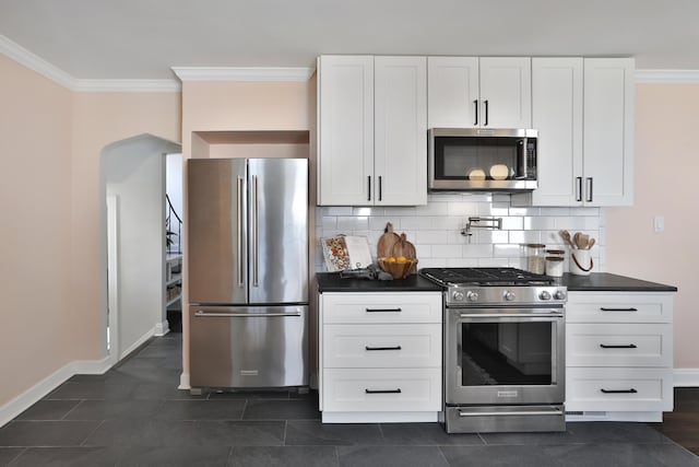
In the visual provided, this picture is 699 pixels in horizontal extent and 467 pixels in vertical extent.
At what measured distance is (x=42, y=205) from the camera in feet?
10.4

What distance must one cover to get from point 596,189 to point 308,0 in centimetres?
235

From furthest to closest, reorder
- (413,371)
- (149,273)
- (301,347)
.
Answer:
1. (149,273)
2. (301,347)
3. (413,371)

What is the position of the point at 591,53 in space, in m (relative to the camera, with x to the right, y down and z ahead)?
(1.72, -1.28, 2.97)

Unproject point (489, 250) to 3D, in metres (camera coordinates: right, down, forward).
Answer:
(1.13, 0.14, 3.35)

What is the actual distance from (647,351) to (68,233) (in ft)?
14.5

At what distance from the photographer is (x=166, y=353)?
423 centimetres

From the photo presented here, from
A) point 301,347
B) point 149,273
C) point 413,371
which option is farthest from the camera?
point 149,273

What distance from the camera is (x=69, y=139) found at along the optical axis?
3.51 metres

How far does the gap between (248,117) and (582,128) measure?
98.9 inches

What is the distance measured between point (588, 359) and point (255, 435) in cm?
217

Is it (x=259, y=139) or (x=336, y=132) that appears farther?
(x=259, y=139)

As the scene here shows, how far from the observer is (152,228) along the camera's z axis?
188 inches

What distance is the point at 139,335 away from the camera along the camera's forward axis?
4.51 metres

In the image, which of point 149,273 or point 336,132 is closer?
point 336,132

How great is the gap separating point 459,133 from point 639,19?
1.19m

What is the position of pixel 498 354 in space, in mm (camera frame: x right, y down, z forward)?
(933, 759, 2613)

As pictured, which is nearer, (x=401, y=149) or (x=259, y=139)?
(x=401, y=149)

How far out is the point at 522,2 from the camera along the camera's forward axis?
227 centimetres

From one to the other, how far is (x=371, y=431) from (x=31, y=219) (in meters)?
2.84

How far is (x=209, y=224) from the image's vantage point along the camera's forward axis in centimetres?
312

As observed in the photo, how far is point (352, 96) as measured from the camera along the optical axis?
2963 millimetres

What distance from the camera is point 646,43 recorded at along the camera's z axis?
2795 mm
